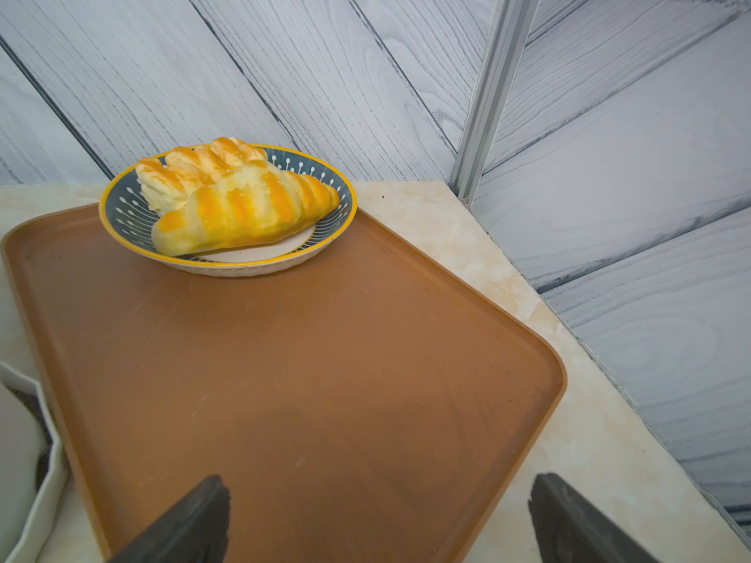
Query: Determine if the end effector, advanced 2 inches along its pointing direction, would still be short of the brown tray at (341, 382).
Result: Yes
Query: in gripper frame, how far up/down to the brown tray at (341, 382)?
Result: Down: 1.9 inches
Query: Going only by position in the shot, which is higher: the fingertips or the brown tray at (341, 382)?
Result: The brown tray at (341, 382)
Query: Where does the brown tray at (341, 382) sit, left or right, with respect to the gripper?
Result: left
